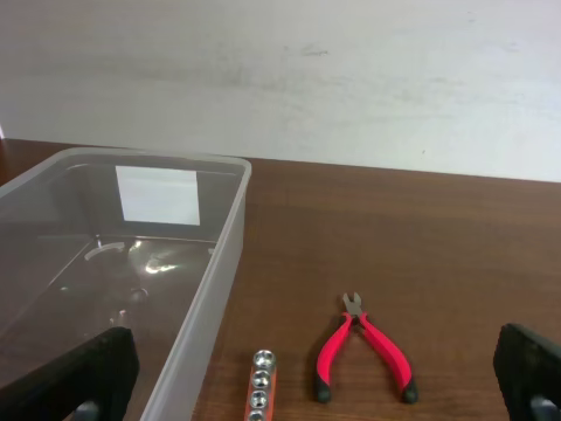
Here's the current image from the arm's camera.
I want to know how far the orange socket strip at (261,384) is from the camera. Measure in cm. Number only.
25.8
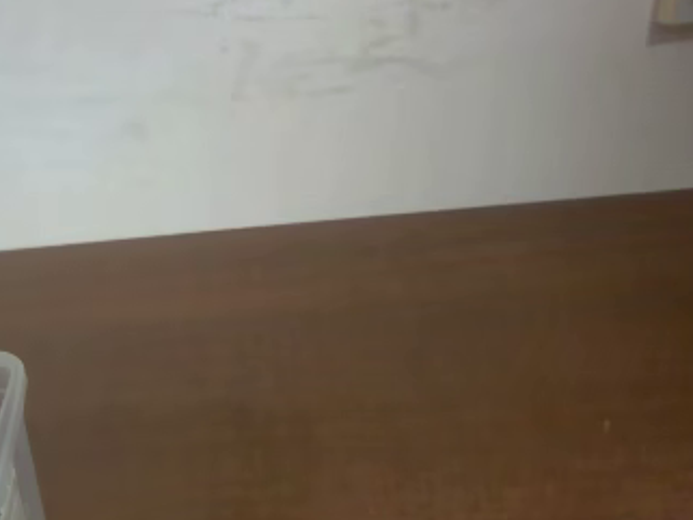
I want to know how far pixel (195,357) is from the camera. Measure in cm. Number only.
44.2
